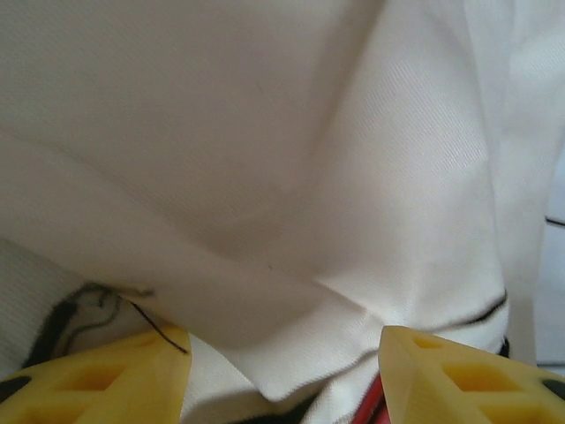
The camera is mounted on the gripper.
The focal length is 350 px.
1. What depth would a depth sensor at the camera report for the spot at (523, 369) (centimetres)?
Its depth is about 6.8 cm.
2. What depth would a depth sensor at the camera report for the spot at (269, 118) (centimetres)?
Its depth is about 9.2 cm.
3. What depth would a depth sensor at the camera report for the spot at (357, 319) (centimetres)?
Its depth is about 10.9 cm.
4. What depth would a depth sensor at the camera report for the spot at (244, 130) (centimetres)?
Its depth is about 8.9 cm.
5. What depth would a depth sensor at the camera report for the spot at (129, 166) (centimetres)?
Its depth is about 8.0 cm.
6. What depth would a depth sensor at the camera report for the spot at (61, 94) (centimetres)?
Its depth is about 7.3 cm.
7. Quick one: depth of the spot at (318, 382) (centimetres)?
The spot at (318, 382) sits about 10.8 cm away.
